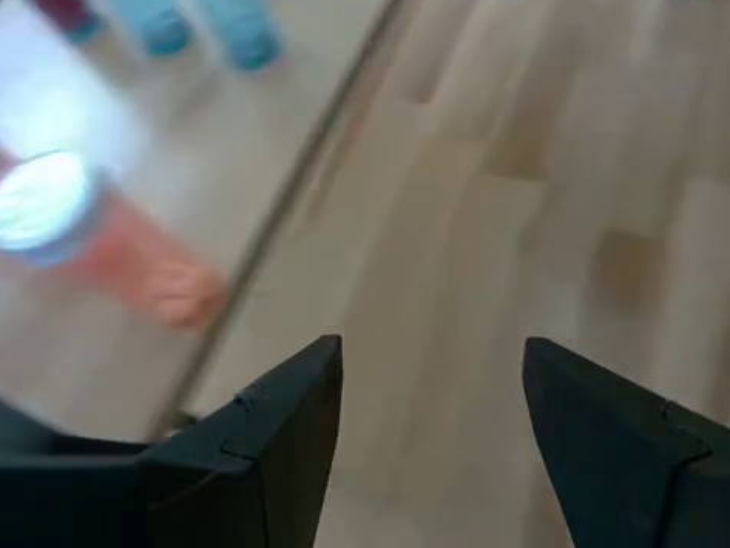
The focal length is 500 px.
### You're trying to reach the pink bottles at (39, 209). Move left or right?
left

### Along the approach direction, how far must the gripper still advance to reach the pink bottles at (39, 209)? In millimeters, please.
63

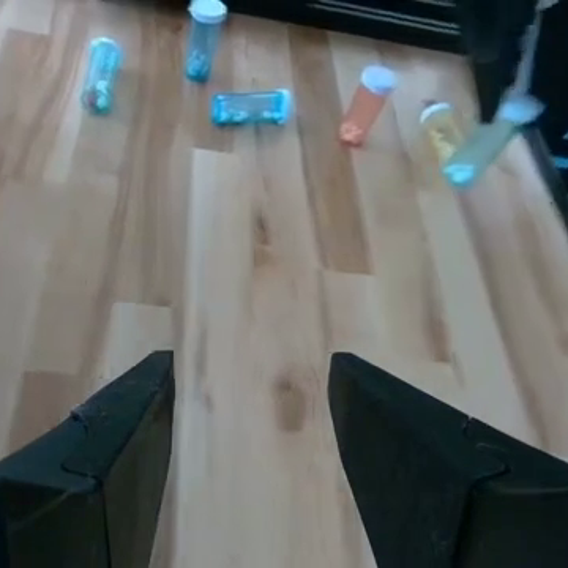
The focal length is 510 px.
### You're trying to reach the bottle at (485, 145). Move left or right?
right

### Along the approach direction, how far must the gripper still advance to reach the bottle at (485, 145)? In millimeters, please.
225

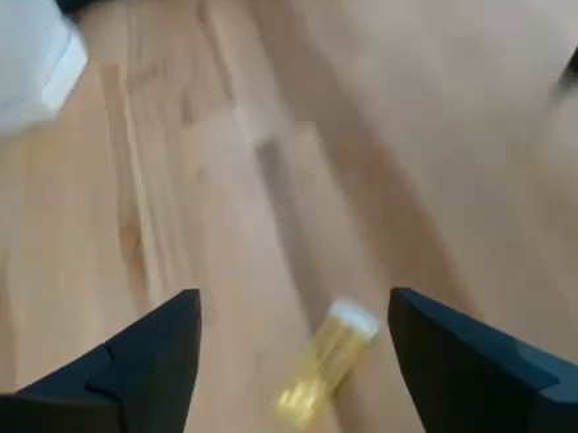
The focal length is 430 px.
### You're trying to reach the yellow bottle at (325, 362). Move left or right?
right

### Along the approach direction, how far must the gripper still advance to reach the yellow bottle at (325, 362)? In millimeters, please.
90

